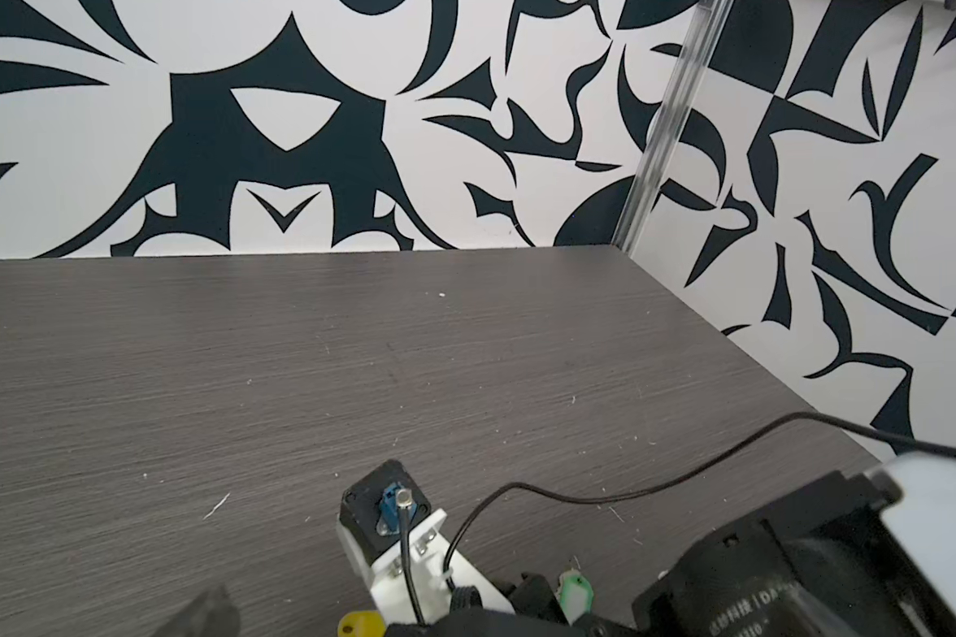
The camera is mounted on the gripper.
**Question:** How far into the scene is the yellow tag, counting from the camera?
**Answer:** approximately 33.6 centimeters

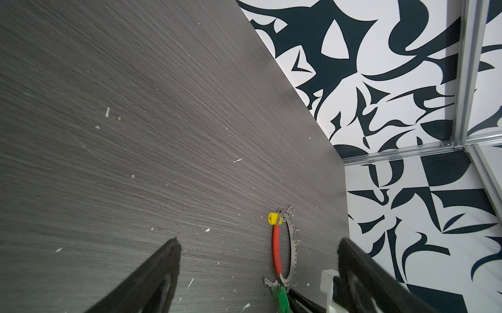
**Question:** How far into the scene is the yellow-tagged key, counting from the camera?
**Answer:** approximately 35.8 centimeters

